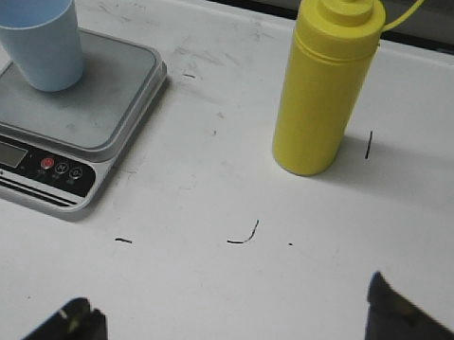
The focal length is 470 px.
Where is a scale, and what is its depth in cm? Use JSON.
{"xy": [35, 149], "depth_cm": 43.3}
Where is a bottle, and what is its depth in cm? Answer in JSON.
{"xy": [341, 16], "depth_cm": 31.8}
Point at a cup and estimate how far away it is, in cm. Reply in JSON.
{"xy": [31, 17], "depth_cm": 43.1}
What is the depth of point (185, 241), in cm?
41.5
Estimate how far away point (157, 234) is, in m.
0.417
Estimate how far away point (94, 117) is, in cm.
43.6
